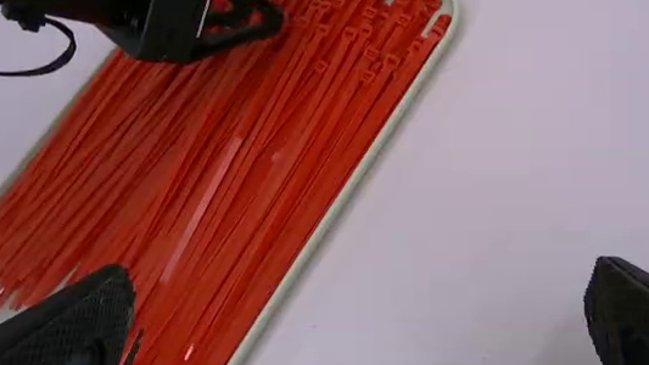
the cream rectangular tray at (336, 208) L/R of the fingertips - left
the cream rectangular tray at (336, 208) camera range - 277 mm
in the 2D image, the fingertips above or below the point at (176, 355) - above
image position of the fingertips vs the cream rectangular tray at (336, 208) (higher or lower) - lower
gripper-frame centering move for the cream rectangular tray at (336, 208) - left 14 mm, down 98 mm
